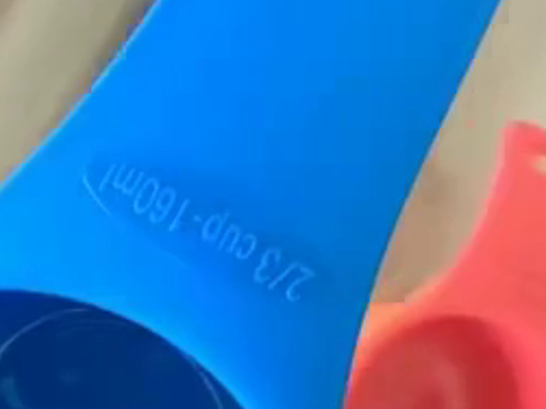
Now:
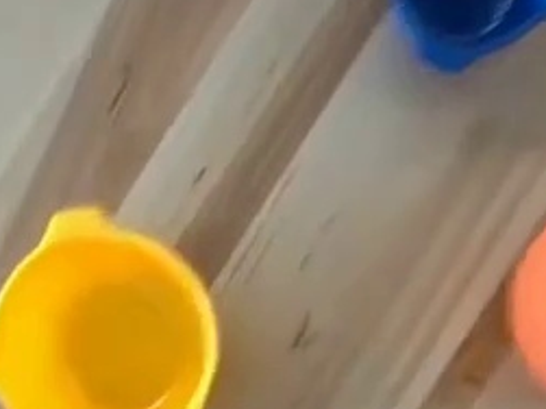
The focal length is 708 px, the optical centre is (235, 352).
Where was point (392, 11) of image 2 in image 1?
hidden
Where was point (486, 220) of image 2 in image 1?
hidden
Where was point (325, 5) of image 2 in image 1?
[50, 107]
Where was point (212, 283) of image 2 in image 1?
out of view
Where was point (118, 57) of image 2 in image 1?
out of view
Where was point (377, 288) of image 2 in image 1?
out of view
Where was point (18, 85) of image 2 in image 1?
out of view
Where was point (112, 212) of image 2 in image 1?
out of view
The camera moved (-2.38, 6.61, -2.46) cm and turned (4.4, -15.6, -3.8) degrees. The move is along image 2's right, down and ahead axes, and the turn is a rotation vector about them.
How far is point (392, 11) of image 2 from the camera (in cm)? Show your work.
Same point in image 1: hidden, so can't triangulate
Estimated depth ≈ 25.6 cm
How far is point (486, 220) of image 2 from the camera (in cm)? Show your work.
Same point in image 1: hidden, so can't triangulate
Estimated depth ≈ 25.6 cm
